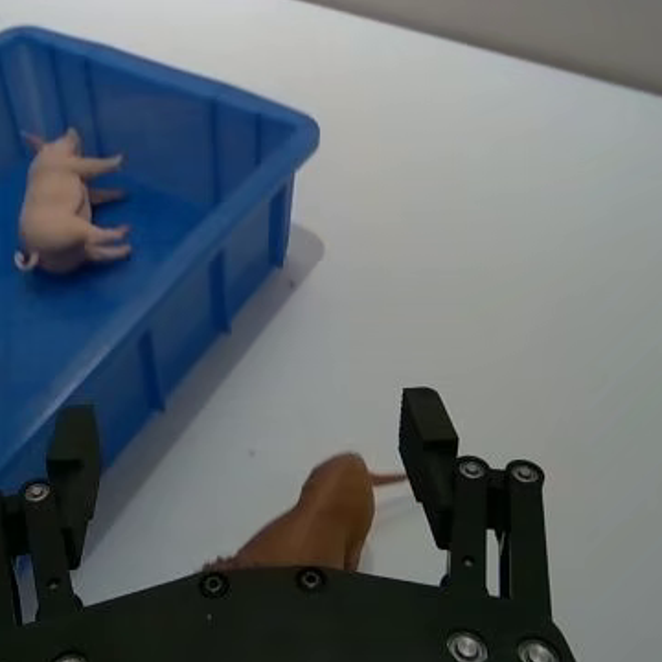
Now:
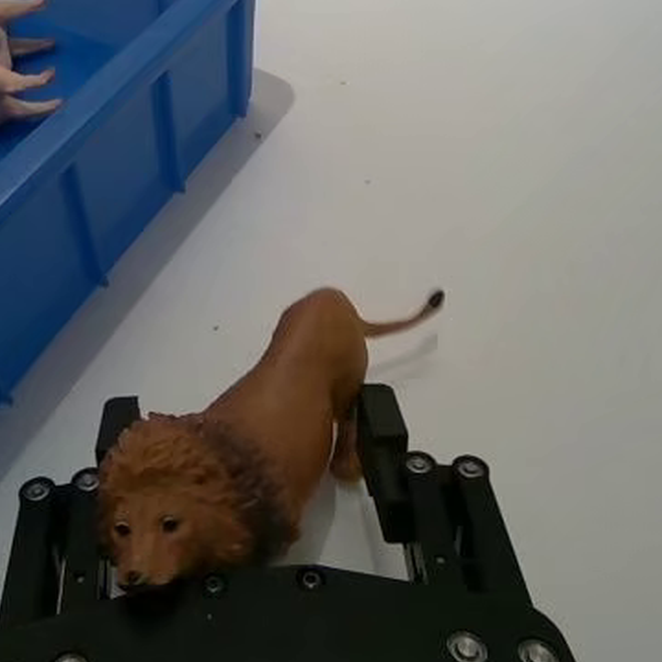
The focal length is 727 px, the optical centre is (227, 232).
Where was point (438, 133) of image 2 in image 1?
[445, 288]
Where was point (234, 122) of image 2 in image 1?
[272, 271]
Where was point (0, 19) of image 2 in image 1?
[84, 176]
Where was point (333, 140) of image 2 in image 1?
[355, 290]
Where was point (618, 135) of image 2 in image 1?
[600, 296]
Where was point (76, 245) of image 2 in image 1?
[143, 381]
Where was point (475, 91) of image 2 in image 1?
[478, 250]
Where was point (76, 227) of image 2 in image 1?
[145, 367]
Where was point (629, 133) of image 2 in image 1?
[610, 295]
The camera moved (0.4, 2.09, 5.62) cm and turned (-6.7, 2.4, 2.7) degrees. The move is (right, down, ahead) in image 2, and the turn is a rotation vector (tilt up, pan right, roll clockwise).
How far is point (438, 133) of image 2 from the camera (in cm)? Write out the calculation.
Match in image 1: (445, 288)
Lens distortion: small
With the camera's turn undone = (445, 288) rotated by (6.7, -2.4, -2.7) degrees = (412, 193)
Parallax in y = 193 - 133 = 60 px
Pixels from centre = 193 - 232 = -39 px
Depth = (focal length · move down - pixels from centre · move ahead) / parallax = (727 · 2.09 - (-39) · 5.62) / 60 = (1519.43 - (-219.18)) / 60 = 1738.61 / 60 = 29.0 cm
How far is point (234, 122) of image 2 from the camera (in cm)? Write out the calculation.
Match in image 1: (272, 271)
Lens distortion: small
With the camera's turn undone = (272, 271) rotated by (6.7, -2.4, -2.7) degrees = (241, 184)
Parallax in y = 184 - 122 = 62 px
Pixels from centre = 184 - 232 = -48 px
Depth = (focal length · move down - pixels from centre · move ahead) / parallax = (727 · 2.09 - (-48) · 5.62) / 62 = (1519.43 - (-269.76)) / 62 = 1789.19 / 62 = 28.9 cm
